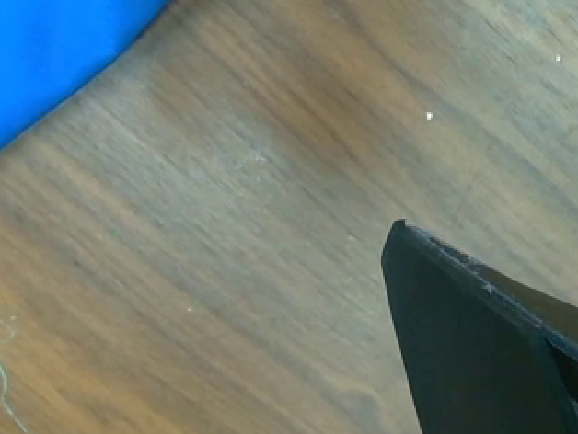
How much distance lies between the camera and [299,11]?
0.21 metres

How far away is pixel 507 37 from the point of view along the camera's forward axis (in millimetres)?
208

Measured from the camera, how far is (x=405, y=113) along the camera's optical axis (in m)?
0.22

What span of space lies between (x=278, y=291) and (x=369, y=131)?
0.06 m

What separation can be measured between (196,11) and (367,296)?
106 millimetres

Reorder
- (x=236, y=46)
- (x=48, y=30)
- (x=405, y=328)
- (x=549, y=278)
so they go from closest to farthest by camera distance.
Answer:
(x=405, y=328) < (x=48, y=30) < (x=236, y=46) < (x=549, y=278)

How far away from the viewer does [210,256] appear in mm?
240

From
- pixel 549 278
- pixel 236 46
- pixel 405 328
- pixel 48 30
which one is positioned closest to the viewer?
pixel 405 328

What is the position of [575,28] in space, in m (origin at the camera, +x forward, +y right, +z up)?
(0.206, 0.078, 0.052)

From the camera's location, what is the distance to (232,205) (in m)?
0.23

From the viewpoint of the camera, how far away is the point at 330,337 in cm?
24.8

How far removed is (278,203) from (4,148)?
0.09 metres

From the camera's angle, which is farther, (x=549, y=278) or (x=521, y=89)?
(x=549, y=278)

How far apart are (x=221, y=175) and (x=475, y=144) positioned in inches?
3.01

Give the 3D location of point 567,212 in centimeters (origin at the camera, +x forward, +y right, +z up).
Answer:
(22.6, 8.1, 0.2)

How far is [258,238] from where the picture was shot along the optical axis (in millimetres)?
236

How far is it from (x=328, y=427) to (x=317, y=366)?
2.4 centimetres

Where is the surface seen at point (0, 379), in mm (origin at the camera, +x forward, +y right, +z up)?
(266, -108, -62)

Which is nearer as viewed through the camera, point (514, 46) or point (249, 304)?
point (514, 46)

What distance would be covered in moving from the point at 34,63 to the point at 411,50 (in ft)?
0.36

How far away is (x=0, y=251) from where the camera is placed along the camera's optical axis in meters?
0.24

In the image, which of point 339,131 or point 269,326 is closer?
point 339,131

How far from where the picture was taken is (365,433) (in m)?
0.26
